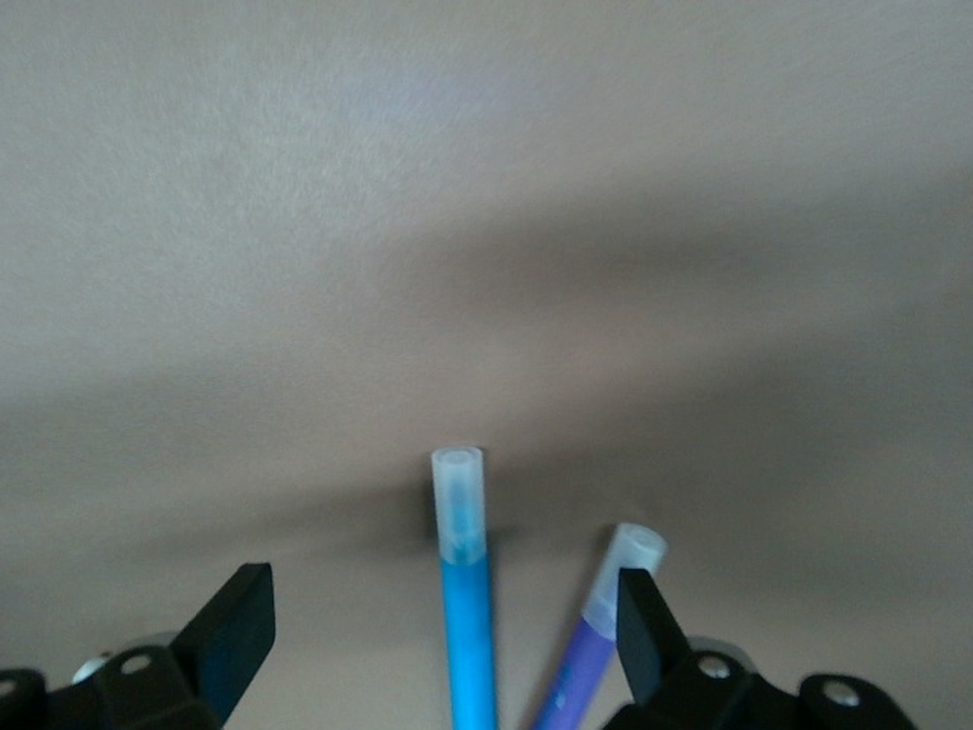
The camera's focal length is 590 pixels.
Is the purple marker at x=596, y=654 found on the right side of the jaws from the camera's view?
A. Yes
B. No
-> A
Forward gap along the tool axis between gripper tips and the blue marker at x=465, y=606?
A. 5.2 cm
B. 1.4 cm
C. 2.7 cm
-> C
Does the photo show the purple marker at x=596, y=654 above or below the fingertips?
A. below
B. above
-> A
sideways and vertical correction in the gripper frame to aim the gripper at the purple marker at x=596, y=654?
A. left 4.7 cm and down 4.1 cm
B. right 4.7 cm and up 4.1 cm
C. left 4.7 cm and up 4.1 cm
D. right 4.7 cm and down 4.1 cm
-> D
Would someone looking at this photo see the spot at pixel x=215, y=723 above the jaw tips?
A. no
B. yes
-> A
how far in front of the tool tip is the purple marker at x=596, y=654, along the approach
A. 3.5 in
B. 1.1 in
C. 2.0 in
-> B
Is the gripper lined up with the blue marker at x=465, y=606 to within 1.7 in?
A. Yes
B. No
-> A
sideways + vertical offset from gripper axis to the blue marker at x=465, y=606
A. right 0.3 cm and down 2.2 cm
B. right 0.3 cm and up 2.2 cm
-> A
